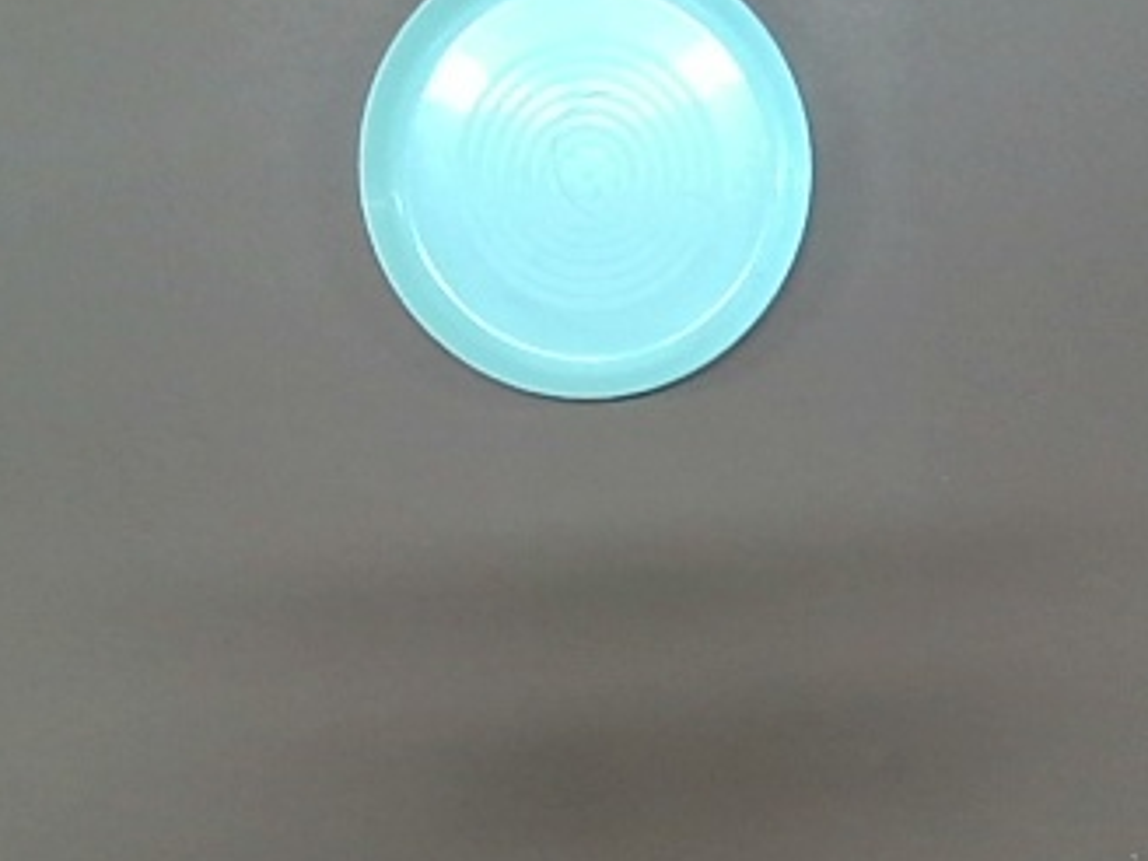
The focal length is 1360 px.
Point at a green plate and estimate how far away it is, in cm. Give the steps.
Location: (586, 166)
Endpoints: (358, 168), (813, 168)
Apparent size = 813 - 358 = 455 px
Physical size ≈ 18.6 cm
Depth = focal length × physical size / apparent size = 1360 × 18.6 / 455 = 55.6 cm
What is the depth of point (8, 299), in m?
0.58
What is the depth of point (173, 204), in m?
0.57
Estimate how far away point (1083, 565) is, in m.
0.60
